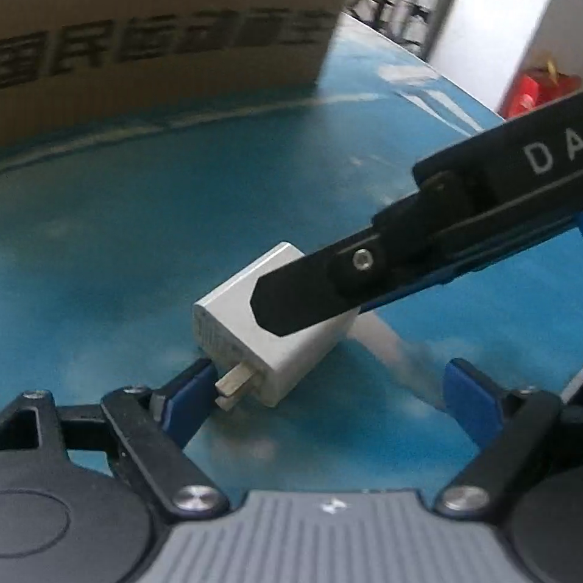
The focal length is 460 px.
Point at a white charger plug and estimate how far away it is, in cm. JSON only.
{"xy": [261, 365], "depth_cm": 14.6}
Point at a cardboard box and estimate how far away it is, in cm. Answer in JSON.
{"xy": [8, 45], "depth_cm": 17.7}
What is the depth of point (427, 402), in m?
0.183
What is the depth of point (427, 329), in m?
0.212
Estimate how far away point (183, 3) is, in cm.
23.0
